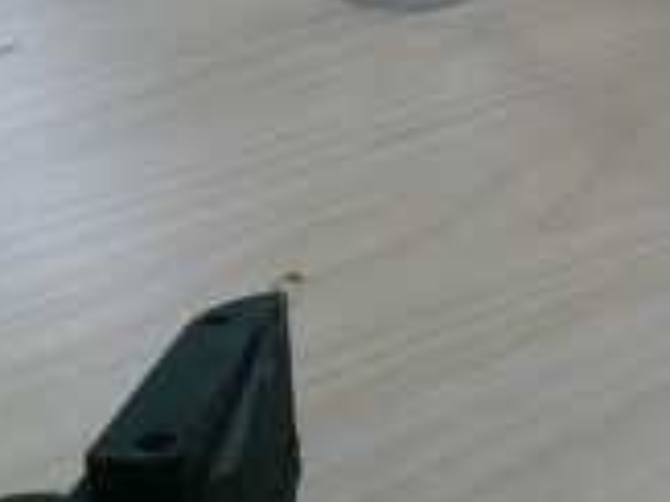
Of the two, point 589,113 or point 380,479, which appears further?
point 589,113

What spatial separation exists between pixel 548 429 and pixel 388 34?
0.534 ft

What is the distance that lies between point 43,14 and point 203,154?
10.3cm

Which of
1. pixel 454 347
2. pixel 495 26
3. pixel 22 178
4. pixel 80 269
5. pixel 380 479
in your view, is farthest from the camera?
pixel 495 26

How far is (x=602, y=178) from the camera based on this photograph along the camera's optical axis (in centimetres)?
22.3

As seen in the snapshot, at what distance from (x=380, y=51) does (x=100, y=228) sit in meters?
0.108

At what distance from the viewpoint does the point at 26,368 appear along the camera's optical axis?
0.181 meters

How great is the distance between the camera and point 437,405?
168 mm

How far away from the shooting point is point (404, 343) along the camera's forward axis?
18.1 cm

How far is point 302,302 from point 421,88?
3.72 inches

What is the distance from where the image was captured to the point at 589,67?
0.266 m

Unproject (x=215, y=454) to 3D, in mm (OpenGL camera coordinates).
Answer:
(-10, -17, -76)

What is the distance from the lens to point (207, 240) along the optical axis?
209 mm

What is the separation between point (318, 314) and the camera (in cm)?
18.9

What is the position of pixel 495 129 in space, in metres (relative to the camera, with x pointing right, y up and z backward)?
(0.044, 0.033, -0.241)

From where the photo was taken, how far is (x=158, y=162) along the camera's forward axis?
0.235 metres

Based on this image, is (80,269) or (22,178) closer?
(80,269)

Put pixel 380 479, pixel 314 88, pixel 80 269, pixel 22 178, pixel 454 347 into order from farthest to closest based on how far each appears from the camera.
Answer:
pixel 314 88 > pixel 22 178 > pixel 80 269 > pixel 454 347 > pixel 380 479

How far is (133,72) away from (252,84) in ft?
0.118

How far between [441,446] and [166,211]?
0.094 m

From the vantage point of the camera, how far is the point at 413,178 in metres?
0.226

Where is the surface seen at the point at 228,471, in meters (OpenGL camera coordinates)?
(-0.009, -0.019, -0.076)

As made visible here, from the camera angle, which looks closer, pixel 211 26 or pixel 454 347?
pixel 454 347
